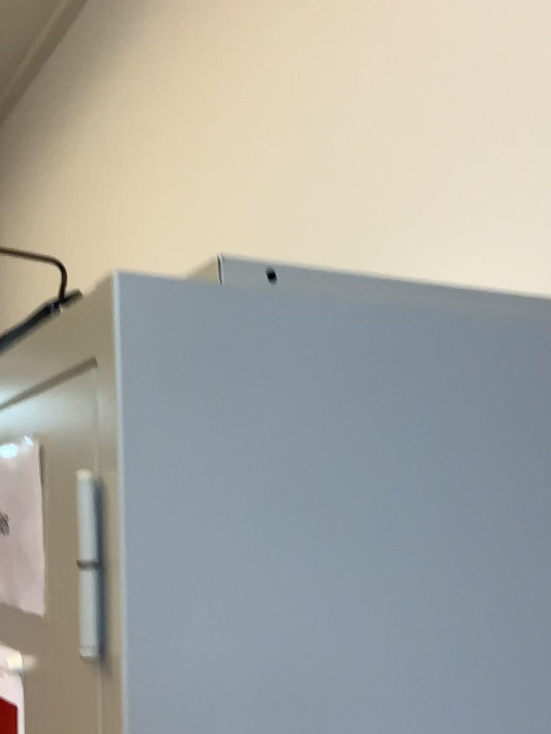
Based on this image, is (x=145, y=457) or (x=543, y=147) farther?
(x=543, y=147)

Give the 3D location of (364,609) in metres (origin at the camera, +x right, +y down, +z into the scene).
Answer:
(0.05, 0.13, 0.47)

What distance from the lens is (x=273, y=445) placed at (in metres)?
0.46

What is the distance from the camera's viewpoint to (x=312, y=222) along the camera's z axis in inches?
48.8

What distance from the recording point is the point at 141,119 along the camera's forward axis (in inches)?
71.0

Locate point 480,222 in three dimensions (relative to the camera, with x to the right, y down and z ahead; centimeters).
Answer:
(23, -16, 95)

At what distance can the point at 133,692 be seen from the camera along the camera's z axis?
407 mm

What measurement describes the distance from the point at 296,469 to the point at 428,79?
712 mm

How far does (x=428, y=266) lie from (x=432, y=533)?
56 centimetres

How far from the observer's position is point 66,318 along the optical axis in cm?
50

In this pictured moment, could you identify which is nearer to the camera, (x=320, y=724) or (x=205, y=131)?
(x=320, y=724)

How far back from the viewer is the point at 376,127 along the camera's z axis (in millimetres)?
1114

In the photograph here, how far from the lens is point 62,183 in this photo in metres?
2.26

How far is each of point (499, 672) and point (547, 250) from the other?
1.58ft

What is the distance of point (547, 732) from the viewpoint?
0.52 meters

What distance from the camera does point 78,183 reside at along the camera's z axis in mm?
2150

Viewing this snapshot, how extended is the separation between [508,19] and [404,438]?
61cm

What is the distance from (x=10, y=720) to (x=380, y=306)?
0.39 metres

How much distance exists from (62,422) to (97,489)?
2.3 inches

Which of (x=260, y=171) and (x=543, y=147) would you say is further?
(x=260, y=171)

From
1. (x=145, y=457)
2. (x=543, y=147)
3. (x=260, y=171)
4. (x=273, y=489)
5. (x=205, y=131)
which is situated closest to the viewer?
(x=145, y=457)

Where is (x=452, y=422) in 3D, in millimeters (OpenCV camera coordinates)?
(109, 34, 522)

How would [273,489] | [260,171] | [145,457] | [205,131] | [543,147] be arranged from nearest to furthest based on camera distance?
[145,457] → [273,489] → [543,147] → [260,171] → [205,131]
